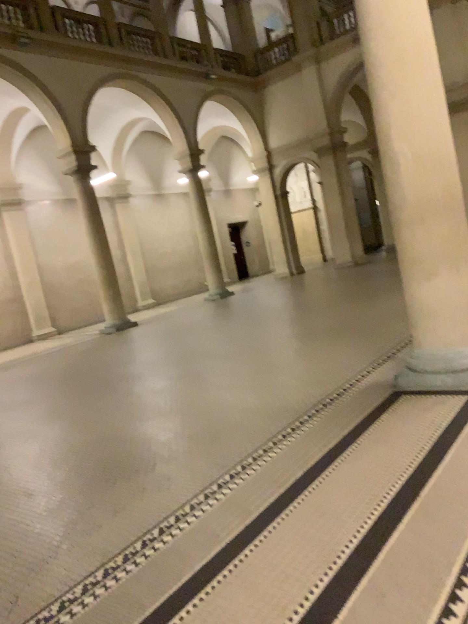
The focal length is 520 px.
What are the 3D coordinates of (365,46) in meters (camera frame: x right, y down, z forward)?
(1.00, -1.95, 3.91)

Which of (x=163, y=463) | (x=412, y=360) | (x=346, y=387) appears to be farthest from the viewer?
(x=346, y=387)

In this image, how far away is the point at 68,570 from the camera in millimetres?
2580

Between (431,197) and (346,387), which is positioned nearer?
(431,197)

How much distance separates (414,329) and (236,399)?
168 centimetres

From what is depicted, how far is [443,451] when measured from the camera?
9.73 ft

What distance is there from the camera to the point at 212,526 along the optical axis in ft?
8.84

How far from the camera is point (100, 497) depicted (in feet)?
11.0

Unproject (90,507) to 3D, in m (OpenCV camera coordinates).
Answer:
(-0.89, 1.26, 3.24)

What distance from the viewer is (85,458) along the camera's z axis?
13.6ft

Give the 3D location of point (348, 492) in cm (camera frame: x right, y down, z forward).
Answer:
(61, 98, 272)

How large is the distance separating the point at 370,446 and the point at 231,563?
1.27 m

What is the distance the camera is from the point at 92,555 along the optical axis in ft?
8.73

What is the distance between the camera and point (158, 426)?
178 inches

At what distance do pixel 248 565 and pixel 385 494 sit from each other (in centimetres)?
79

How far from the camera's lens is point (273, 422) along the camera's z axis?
4055mm

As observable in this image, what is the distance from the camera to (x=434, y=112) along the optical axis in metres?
3.76

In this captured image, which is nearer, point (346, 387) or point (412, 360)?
point (412, 360)

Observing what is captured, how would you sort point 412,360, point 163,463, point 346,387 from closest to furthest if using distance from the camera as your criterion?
point 163,463 < point 412,360 < point 346,387

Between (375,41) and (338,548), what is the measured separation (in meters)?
3.50

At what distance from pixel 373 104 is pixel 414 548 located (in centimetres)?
319

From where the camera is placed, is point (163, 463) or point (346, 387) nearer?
point (163, 463)

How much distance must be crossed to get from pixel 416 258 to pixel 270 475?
2.01m
